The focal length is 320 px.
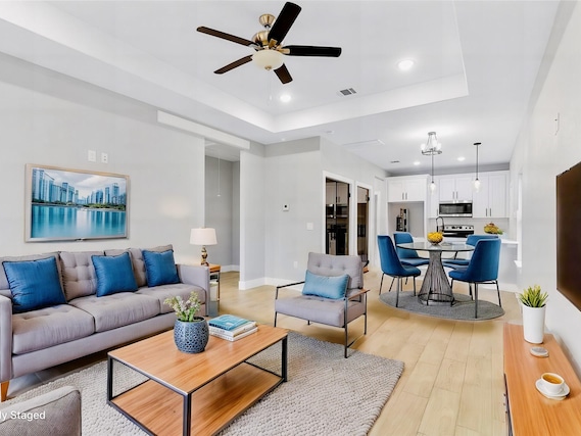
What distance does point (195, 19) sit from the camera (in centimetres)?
273

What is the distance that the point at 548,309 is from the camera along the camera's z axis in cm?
250

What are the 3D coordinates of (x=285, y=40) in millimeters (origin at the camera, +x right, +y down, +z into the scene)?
(-52, -1698, 3051)

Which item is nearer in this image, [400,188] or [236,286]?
[236,286]

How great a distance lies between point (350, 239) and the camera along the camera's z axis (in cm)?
659

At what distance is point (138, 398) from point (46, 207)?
6.77 ft

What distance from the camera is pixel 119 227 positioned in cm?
357

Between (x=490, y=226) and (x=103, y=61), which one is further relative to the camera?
(x=490, y=226)

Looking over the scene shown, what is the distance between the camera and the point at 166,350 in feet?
6.75

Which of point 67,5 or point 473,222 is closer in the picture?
point 67,5

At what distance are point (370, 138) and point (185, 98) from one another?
3.18 metres

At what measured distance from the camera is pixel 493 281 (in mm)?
4239

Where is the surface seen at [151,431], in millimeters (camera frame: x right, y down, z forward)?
(-783, 1201, 1767)

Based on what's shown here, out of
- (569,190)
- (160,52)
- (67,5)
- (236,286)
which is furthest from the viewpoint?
(236,286)

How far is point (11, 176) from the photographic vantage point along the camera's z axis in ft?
9.04

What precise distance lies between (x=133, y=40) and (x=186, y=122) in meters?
1.40

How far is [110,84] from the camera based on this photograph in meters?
3.34

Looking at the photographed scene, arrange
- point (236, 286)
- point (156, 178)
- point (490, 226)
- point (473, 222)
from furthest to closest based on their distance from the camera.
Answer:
1. point (473, 222)
2. point (490, 226)
3. point (236, 286)
4. point (156, 178)

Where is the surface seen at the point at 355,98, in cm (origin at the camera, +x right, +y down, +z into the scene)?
(89, -163, 439)

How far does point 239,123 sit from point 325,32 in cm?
203

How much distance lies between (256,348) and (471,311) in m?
3.32

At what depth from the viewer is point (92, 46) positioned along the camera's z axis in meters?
2.81

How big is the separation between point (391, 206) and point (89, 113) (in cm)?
780
